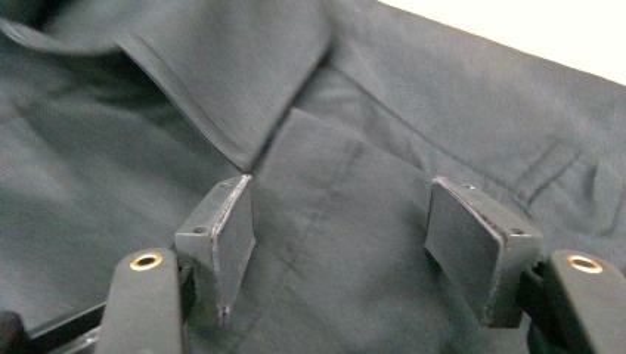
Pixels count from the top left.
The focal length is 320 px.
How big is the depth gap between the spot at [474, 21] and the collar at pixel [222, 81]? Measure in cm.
3.6
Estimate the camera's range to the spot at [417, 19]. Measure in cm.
19.8
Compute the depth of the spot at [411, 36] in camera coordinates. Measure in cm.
19.3
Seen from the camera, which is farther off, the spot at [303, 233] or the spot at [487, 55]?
spot at [487, 55]
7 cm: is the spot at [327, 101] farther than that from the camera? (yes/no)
yes
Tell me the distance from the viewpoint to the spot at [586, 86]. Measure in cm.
17.4
